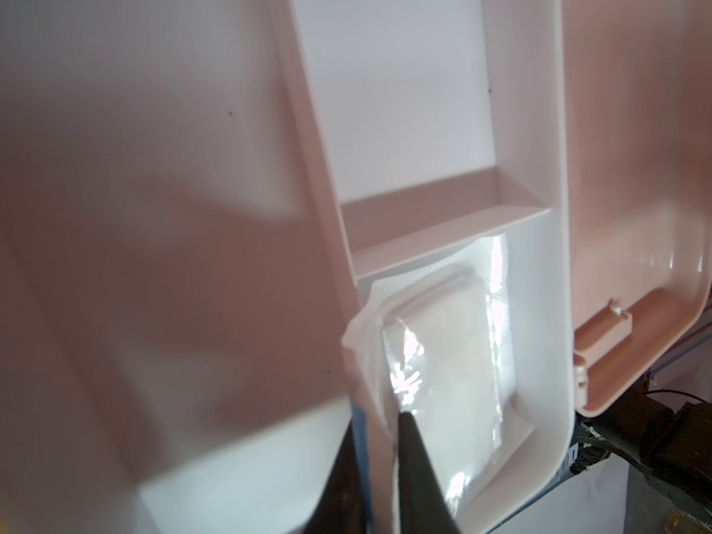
Point [678, 30] is how far from the camera (metres)? Leave out the unit.
0.131
Where along the depth axis is point [73, 64], counting from the camera (metres)? Leave out the unit.
0.070
How far does the camera sit from point [119, 441] (metres)? Leave out the unit.
0.097
Is point [617, 298] or is point [536, 257] the farther one from the camera?
point [617, 298]
what is distance between point [617, 298] and point [73, 64]
(Unit: metres) Leave out the unit.
0.241
What's the as-the-crow-flies distance from point [536, 257] to point [678, 30] (metres)? Leave out the unit.
0.146
Work out how far point [311, 26] is from the camera's viewpoint. (Unit: metres) Leave out the unit.
0.075
